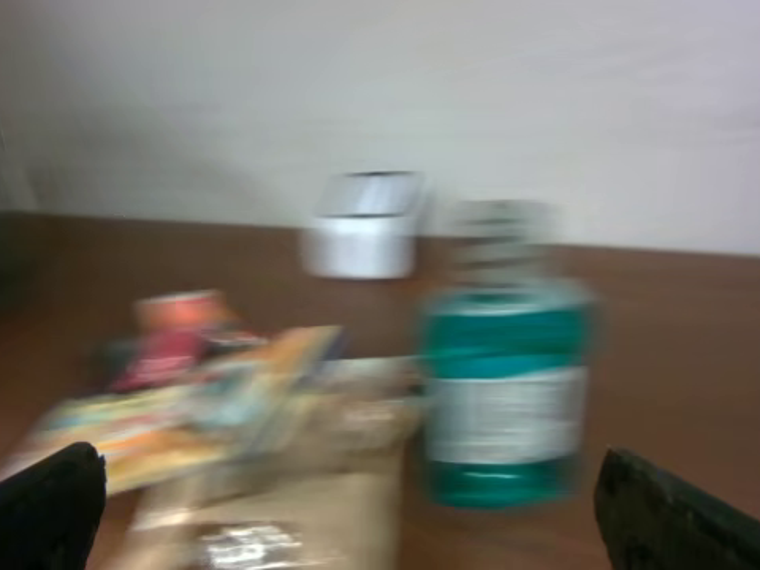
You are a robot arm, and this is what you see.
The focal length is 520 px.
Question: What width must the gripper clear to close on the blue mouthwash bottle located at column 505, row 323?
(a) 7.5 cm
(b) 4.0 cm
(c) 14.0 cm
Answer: (a)

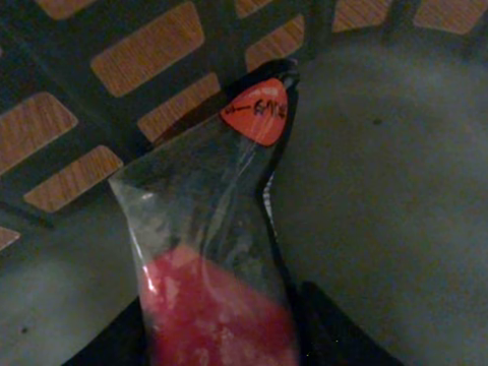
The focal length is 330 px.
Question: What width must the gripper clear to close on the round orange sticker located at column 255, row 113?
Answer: 1.7 cm

